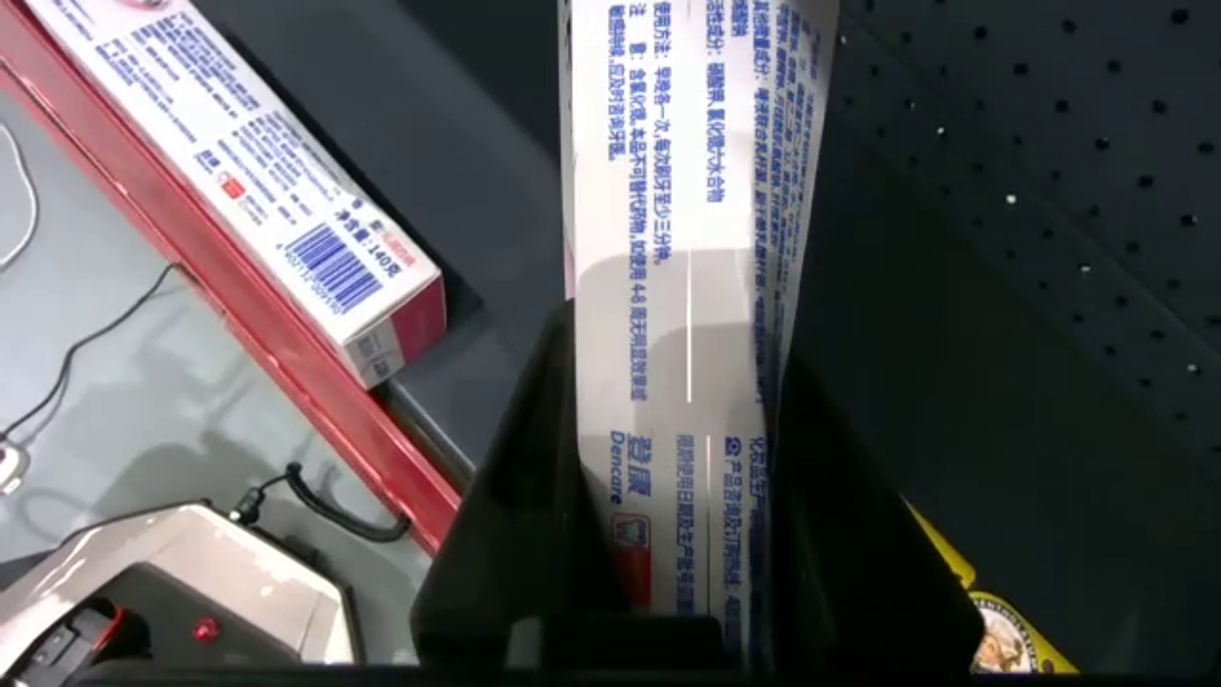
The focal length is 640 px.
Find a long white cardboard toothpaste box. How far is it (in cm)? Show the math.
Position in the image: (332, 249)
Edges: (202, 196), (292, 116)
Size in pixels = sqrt((292 - 202)^2 + (196 - 116)^2) = 120 px
Real size ≈ 4.3 cm
Distance = focal length * real size / size in pixels = 640 * 4.3 / 120 = 22.9 cm
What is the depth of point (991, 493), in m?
0.311
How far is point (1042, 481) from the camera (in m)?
0.321
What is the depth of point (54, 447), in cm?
103.7
